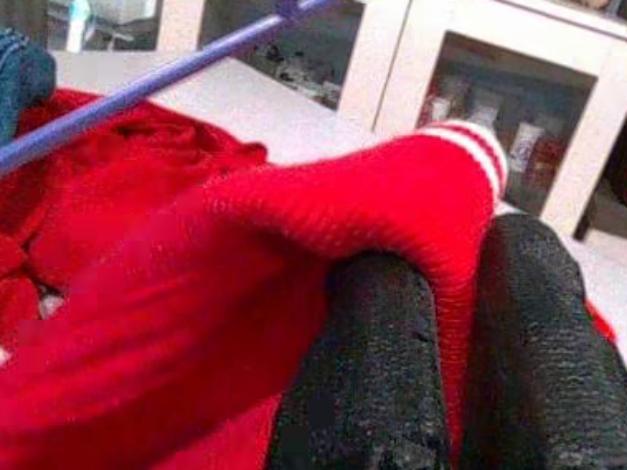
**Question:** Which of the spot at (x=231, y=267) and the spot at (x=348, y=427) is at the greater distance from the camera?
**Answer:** spot at (x=231, y=267)

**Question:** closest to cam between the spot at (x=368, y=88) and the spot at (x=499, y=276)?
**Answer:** spot at (x=499, y=276)

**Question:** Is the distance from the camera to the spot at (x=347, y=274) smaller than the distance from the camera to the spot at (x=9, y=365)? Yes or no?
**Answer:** yes

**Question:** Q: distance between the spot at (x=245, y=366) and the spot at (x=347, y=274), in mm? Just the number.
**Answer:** 36

